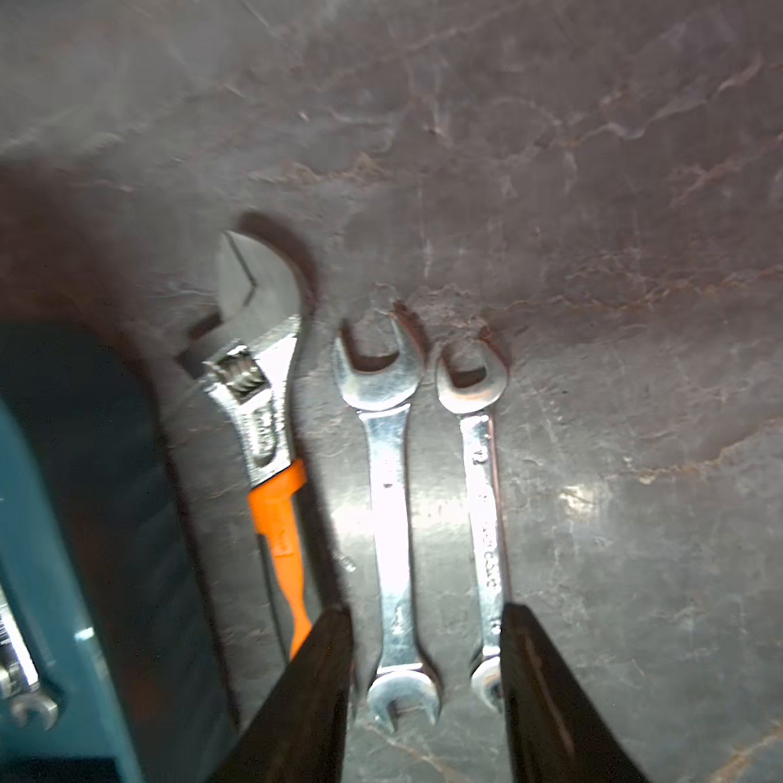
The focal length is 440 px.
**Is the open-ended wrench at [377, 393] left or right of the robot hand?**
Left.

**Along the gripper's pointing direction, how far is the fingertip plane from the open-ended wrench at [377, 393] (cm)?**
8.5 centimetres.

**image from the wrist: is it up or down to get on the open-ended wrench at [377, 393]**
Up.

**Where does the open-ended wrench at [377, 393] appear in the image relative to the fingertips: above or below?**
Above.

